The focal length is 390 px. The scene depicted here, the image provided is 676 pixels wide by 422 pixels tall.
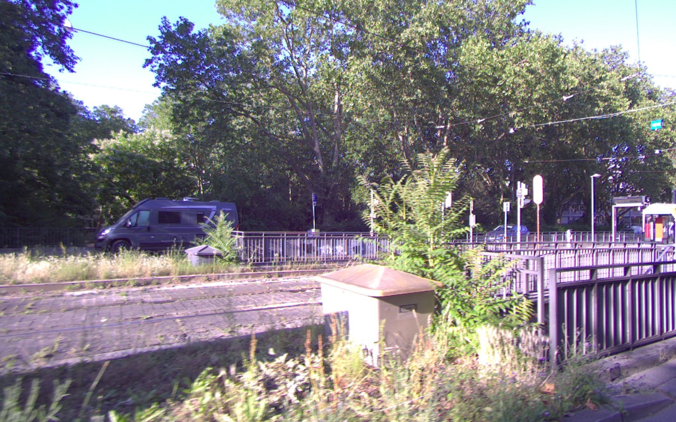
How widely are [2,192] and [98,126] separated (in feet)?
162

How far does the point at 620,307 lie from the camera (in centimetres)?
416

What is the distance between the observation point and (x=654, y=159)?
46.8 metres

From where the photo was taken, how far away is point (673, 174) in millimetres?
45559

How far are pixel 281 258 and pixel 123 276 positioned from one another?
427cm

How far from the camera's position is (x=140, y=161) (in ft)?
156

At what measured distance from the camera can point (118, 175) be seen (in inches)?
1837

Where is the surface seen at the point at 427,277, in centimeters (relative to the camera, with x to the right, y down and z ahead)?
(98, 71, 428)

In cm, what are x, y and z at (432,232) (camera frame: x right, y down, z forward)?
(110, 25, 454)

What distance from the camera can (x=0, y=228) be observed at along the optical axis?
21596 mm

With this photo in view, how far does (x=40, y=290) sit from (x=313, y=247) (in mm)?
6942

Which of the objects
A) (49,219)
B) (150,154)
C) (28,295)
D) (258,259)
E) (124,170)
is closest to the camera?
(28,295)

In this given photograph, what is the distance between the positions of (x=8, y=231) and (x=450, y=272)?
25.9 metres

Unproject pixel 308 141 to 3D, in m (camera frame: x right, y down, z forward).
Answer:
(-2.25, -5.15, 30.43)

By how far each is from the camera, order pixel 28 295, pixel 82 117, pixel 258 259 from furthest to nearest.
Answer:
pixel 82 117
pixel 258 259
pixel 28 295

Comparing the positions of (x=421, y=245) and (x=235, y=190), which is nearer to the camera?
(x=421, y=245)

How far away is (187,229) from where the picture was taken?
17830 millimetres

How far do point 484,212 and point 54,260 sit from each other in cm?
3519

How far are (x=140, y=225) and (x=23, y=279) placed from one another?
27.3 ft

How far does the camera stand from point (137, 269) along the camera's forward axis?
32.7 ft

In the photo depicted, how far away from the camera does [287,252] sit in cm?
1455

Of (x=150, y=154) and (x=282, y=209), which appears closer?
(x=282, y=209)
